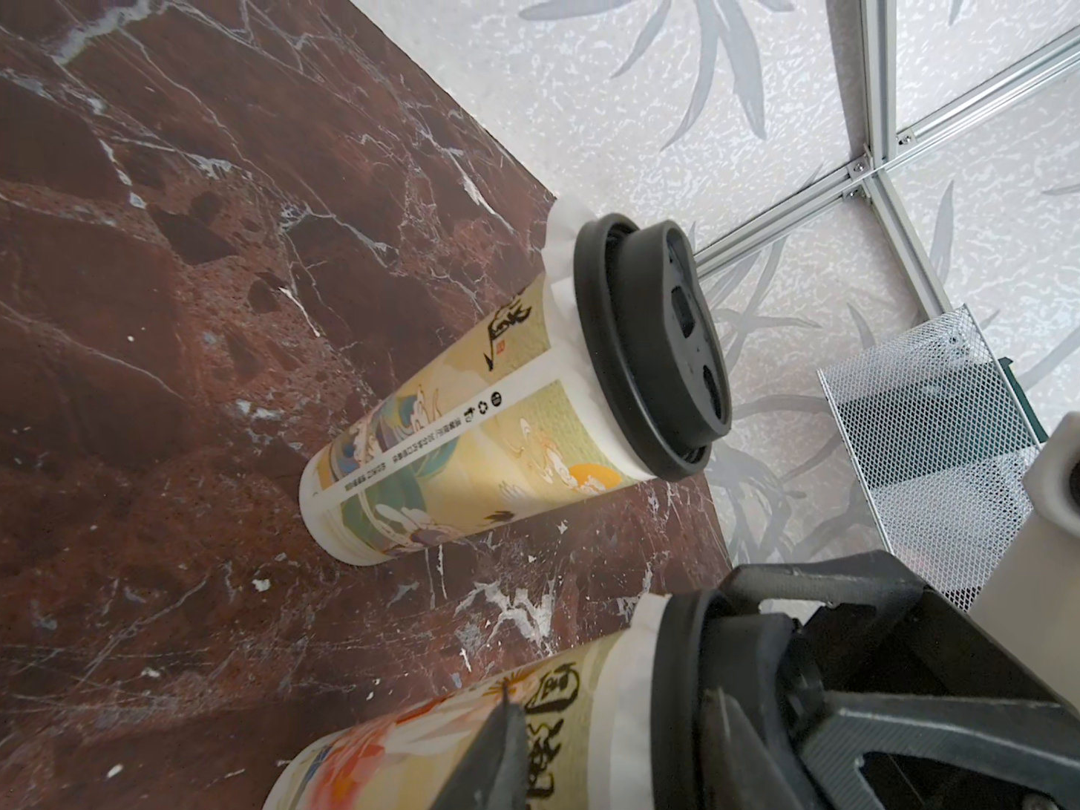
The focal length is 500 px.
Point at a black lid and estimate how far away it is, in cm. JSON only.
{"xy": [646, 320], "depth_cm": 14.3}
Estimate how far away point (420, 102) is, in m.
0.427
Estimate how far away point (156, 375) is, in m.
0.195
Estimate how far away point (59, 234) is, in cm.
18.3
